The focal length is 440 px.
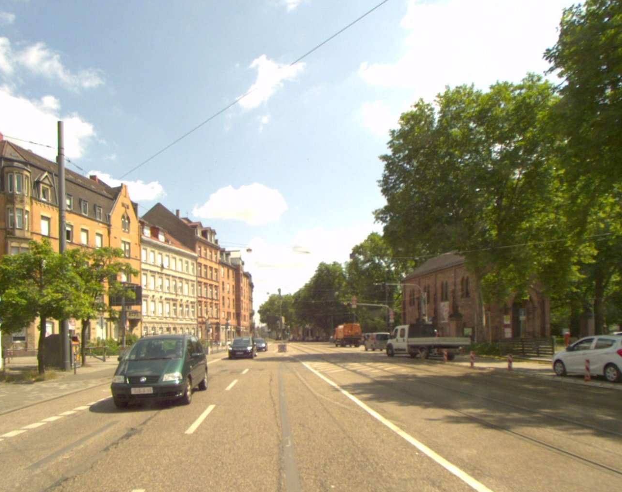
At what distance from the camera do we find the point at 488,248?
3216cm

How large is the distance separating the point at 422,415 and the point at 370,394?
345 centimetres

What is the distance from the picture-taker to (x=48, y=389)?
14256mm

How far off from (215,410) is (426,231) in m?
25.8

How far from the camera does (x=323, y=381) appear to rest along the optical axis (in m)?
15.6

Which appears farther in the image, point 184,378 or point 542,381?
point 542,381

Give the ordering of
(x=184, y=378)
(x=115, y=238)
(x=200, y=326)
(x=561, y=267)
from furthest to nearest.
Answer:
(x=200, y=326)
(x=115, y=238)
(x=561, y=267)
(x=184, y=378)

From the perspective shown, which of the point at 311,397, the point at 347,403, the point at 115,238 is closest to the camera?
the point at 347,403

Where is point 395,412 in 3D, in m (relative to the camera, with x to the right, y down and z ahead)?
(1.80, 3.57, 9.21)

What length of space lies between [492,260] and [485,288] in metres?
11.6

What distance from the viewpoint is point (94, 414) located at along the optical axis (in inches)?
366

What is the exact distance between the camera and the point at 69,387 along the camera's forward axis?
14.8 metres

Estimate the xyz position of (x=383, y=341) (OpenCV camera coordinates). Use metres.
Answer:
(6.49, 8.88, 40.56)

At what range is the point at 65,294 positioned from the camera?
654 inches

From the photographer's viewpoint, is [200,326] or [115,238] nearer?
[115,238]

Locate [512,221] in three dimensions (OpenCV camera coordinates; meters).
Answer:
(12.77, -1.25, 31.02)

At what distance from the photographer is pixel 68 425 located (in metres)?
8.00

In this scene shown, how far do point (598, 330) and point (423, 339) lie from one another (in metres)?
39.0

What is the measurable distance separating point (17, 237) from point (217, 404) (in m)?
37.0

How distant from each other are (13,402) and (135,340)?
30.2 metres

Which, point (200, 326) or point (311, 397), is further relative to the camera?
point (200, 326)

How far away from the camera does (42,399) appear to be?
11.8m

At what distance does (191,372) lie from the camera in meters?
9.99
